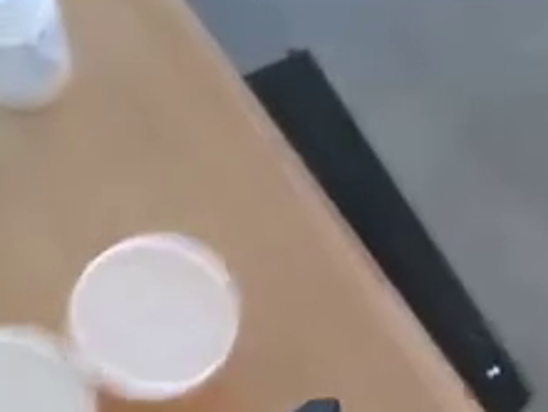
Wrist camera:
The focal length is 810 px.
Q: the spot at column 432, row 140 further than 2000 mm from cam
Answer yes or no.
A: no
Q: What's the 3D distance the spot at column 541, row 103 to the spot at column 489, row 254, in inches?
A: Best guess: 13 in.
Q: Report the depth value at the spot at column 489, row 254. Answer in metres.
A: Somewhere near 1.40 m.
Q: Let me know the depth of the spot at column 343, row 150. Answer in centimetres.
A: 89 cm.
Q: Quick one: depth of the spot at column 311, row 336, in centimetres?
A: Close to 30 cm.
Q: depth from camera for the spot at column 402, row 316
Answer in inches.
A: Roughly 12 in.
